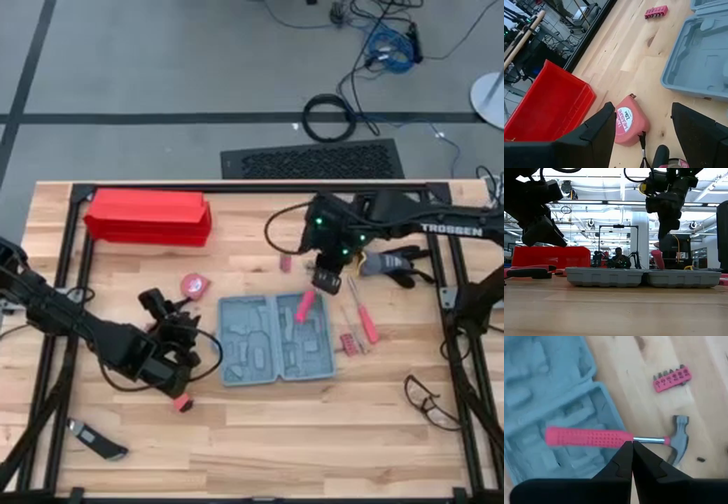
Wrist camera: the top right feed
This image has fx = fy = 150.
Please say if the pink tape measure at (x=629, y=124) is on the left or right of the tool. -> left
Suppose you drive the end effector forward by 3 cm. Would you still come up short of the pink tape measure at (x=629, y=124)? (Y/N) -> Y
